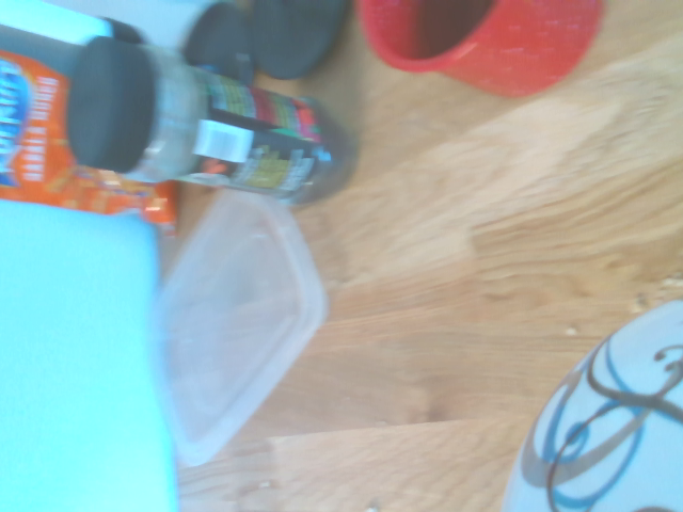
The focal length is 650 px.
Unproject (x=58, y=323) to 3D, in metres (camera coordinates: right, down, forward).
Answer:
(-0.209, 0.054, 0.478)

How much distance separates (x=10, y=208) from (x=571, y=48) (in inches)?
14.99

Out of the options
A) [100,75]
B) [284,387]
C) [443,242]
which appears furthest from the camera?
[284,387]

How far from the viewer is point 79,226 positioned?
0.499 m

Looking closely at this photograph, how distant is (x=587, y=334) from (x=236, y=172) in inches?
7.47

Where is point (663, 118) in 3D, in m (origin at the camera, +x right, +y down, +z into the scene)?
(0.135, -0.056, 0.276)

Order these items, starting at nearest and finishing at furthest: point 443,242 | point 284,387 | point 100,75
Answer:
point 100,75 < point 443,242 < point 284,387

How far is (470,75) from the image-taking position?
0.276 meters

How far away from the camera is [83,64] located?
0.964 ft

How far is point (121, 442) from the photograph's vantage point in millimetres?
492

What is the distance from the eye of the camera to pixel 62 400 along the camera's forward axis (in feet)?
1.536

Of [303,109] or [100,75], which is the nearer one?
[100,75]

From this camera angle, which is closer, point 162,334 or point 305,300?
point 305,300

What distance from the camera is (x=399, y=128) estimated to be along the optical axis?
37.9 cm

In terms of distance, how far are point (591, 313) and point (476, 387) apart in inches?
2.90

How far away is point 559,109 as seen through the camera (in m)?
0.309

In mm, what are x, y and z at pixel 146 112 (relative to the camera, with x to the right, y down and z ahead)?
(-87, -61, 287)

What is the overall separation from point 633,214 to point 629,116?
1.71 inches

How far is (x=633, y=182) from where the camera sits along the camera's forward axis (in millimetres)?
284

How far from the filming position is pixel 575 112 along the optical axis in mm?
304

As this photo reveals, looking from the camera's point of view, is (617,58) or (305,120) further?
(305,120)

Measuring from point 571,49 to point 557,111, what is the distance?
1.15 inches

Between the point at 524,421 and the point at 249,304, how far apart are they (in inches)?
8.70
